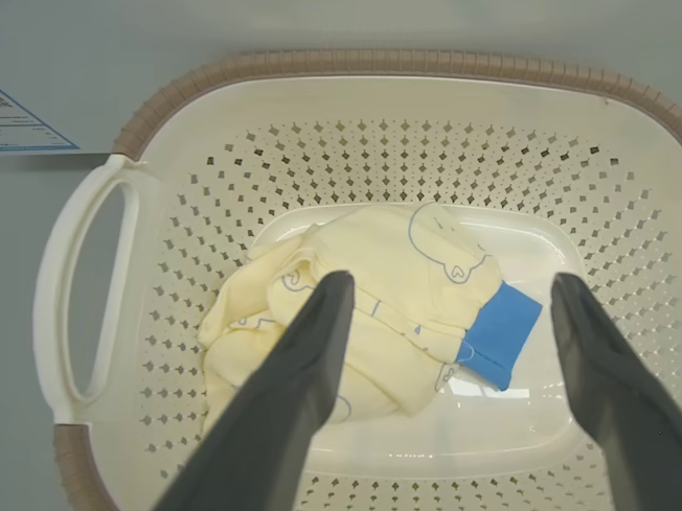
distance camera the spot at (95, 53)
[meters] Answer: 0.266 meters
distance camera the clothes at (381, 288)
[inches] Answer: 12.5 inches
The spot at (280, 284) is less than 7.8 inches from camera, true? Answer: no
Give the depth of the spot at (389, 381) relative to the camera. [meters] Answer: 0.319 meters
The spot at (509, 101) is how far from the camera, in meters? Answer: 0.258 meters
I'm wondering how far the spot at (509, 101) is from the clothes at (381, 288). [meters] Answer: 0.135 meters
